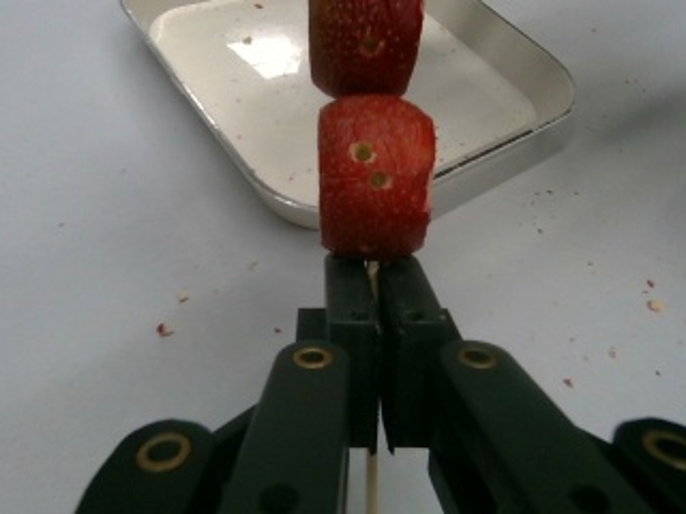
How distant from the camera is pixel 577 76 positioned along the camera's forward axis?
237 mm

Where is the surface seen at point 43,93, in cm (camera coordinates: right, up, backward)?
(-11.0, 6.0, -16.3)

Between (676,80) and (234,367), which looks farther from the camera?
(676,80)

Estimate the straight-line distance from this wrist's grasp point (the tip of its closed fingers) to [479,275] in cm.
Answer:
5.9

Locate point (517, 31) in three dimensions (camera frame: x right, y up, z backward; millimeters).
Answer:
(78, 101, -210)

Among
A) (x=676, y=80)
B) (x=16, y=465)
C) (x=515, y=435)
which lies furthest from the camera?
(x=676, y=80)

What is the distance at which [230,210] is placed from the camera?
0.494ft

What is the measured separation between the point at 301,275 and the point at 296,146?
0.052 m

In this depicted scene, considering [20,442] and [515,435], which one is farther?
[20,442]

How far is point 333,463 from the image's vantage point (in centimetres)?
5.0

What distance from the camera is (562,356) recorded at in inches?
5.71

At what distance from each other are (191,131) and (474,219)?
10.8 centimetres

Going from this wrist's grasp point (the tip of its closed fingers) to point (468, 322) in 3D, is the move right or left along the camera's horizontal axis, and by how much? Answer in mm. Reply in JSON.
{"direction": "right", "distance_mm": 34}

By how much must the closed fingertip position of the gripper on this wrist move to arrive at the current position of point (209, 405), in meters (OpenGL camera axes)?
(-0.039, -0.031, -0.003)

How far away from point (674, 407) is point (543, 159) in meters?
0.101

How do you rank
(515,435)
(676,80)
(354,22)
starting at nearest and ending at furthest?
1. (515,435)
2. (354,22)
3. (676,80)

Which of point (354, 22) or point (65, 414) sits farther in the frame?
point (65, 414)

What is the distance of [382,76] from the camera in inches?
3.27

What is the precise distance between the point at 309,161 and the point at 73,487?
118 millimetres

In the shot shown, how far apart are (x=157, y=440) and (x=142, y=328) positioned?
7.4cm

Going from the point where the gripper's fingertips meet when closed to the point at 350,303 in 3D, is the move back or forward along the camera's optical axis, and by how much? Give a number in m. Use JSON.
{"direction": "back", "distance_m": 0.032}

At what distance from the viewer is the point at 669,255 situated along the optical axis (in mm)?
178

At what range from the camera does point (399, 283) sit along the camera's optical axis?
0.085 metres

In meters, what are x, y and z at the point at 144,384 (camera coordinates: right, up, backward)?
(-0.051, -0.033, -0.116)

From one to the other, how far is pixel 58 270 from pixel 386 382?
102 mm

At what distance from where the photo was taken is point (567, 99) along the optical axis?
19.4 cm

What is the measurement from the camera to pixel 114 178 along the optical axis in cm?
14.9
